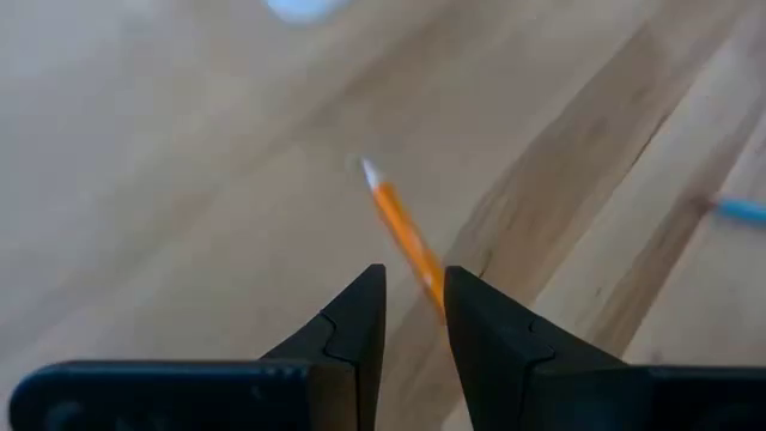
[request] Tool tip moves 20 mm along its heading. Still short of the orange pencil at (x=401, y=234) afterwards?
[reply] Yes
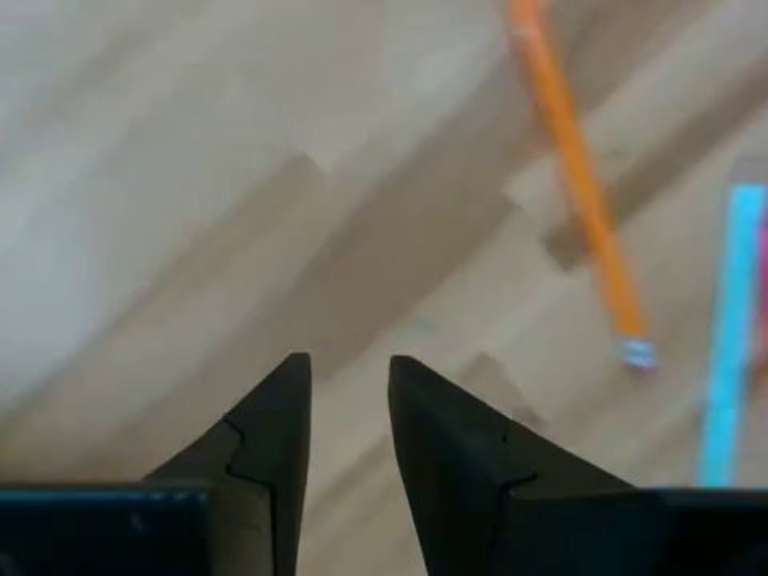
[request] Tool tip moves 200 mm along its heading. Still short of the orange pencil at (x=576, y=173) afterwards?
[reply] No
